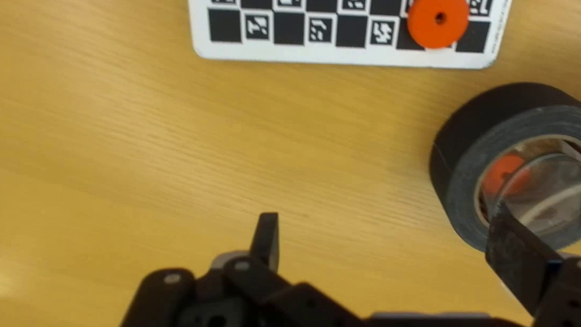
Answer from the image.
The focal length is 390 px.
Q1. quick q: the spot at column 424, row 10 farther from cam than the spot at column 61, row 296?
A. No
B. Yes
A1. A

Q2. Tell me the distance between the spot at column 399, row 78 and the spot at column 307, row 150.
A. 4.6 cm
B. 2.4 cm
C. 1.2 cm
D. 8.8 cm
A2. D

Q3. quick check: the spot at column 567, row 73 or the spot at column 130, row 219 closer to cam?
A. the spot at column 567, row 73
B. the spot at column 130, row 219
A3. A

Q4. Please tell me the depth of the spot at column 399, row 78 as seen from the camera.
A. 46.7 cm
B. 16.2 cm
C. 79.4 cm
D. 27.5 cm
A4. D

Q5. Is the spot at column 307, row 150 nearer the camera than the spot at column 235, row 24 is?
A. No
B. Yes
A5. A

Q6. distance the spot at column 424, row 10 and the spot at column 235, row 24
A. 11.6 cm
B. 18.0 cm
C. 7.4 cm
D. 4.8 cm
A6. A

